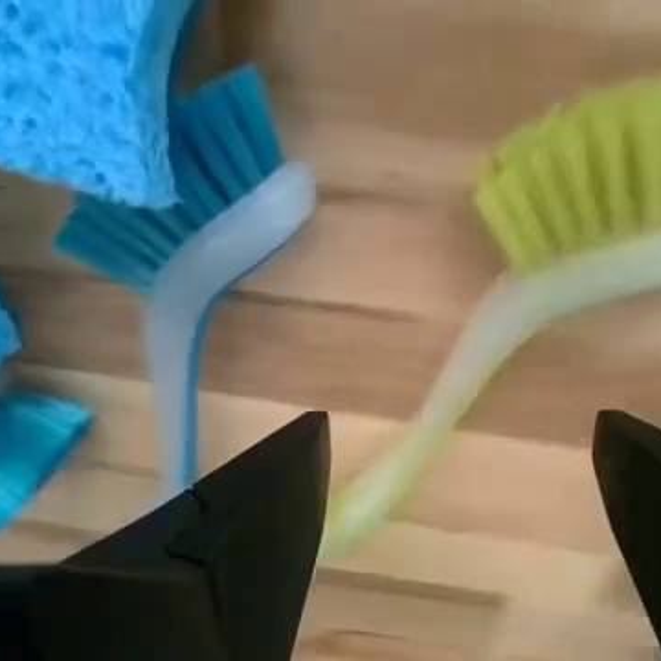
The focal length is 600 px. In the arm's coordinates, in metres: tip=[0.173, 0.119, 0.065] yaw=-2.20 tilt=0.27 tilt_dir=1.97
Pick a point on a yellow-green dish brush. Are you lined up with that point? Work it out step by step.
Yellow-green dish brush: at (588, 257)
Spot straight below the gripper: (491, 243)
Gap right in the image ≈ 0.024 m
Gap up in the image ≈ 0.008 m, after correcting for the viewing angle (in raw pixels, the point is below the landing spot)
Image right, in the arm's axes = (cos(yaw), sin(yaw)) = (cos(-2.20), sin(-2.20)) = (-0.589, -0.808)
Image up, in the arm's axes = (-sin(yaw), cos(yaw)) = (0.808, -0.589)
Move = gap right × image right + gap up × image up = 0.024 × (-0.589, -0.808) + 0.008 × (0.808, -0.589) = (-0.008, -0.024) m
New position = tip + move = (0.173, 0.119) + (-0.008, -0.024) = (0.165, 0.095) m
Distance to move = √((-0.008)² + (-0.024)²) = 0.025 m
Lined up (within 0.02 m)? 0.025 ≥ 0.02, so no
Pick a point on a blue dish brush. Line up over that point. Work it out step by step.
Blue dish brush: at (193, 278)
Spot straight below the gripper: (491, 243)
Gap right in the image ≈ -0.078 m
Gap up in the image ≈ -0.001 m
Image right, in the arm's axes = (cos(yaw), sin(yaw)) = (cos(-2.20), sin(-2.20)) = (-0.589, -0.808)
Image up, in the arm's axes = (-sin(yaw), cos(yaw)) = (0.808, -0.589)
Move = gap right × image right + gap up × image up = -0.078 × (-0.589, -0.808) + (-0.001) × (0.808, -0.589) = (0.045, 0.064) m
New position = tip + move = (0.173, 0.119) + (0.045, 0.064) = (0.218, 0.183) m
Distance to move = √(0.045² + 0.064²) = 0.078 m
Lined up to begin with (within 0.02 m)? 0.078 ≥ 0.02, so no
